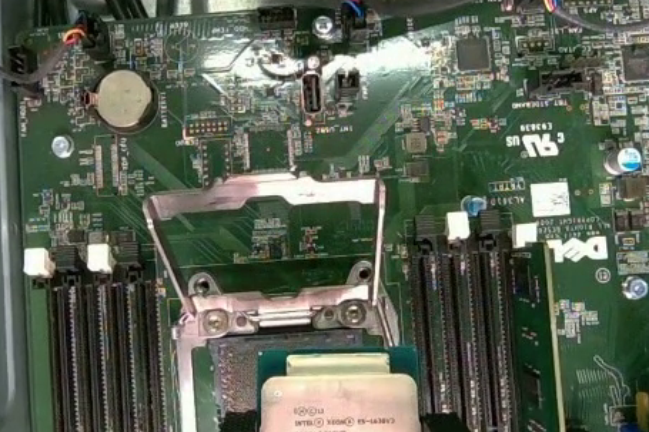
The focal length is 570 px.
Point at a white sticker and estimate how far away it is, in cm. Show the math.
Pixel: (549, 196)
Endpoints: (532, 201), (568, 198)
Apparent span = √((568 − 532)² + (201 − 198)²) = 36 px
Physical span ≈ 1.2 cm
Distance = focal length × physical span ÷ apparent span = 570 × 1.2 ÷ 36 = 19.0 cm
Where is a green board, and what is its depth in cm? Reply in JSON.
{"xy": [460, 110], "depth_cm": 19.7}
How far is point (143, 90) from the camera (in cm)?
19.3
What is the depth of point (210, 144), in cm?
19.7
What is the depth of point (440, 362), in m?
0.190
